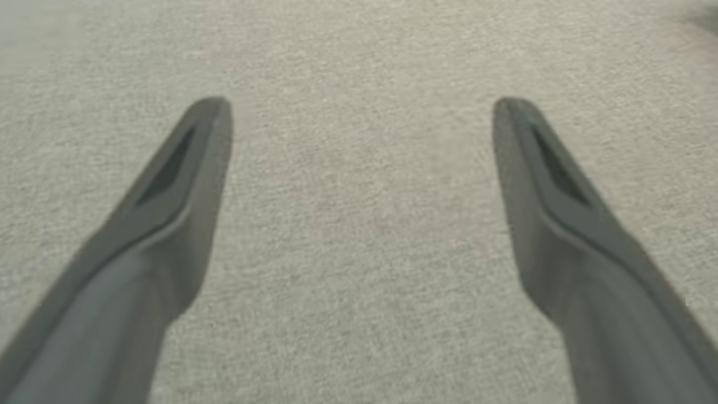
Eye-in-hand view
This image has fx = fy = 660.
whats closer to the camera the spot at 396,342 or the spot at 250,71
A. the spot at 396,342 B. the spot at 250,71
A. the spot at 396,342
Identify whichever of the spot at 385,380 and the spot at 404,248 lies farther from the camera.
A. the spot at 385,380 B. the spot at 404,248
B. the spot at 404,248
Checking: how far is the spot at 466,99 from the spot at 385,380?
A. 25 cm B. 44 cm C. 8 cm D. 15 cm
D. 15 cm
The spot at 466,99 or the spot at 481,338: which one is nearer the camera?
A. the spot at 481,338 B. the spot at 466,99
A. the spot at 481,338
Can you tell how far the spot at 463,299 is from the camera?
A. 15 cm B. 23 cm
B. 23 cm
Straight-line distance, the spot at 481,338 to the spot at 404,248?
A. 4 cm B. 3 cm C. 8 cm D. 6 cm
A. 4 cm
